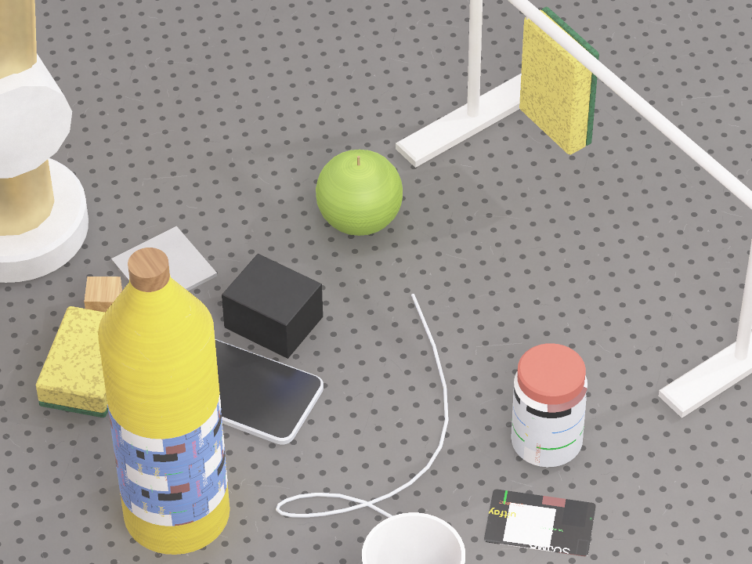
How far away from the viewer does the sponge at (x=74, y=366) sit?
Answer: Approx. 2.19m
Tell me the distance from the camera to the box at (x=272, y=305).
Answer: Approx. 2.21m
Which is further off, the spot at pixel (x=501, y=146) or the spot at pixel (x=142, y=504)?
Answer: The spot at pixel (x=501, y=146)
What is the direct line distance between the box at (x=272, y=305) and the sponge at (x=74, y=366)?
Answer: Approx. 0.18m
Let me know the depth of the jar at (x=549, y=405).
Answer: Approx. 2.09m
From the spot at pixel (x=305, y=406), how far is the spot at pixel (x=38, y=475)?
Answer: Approx. 0.23m
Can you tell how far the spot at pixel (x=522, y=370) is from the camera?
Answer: Approx. 2.09m
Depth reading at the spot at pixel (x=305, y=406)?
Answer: Approx. 2.18m
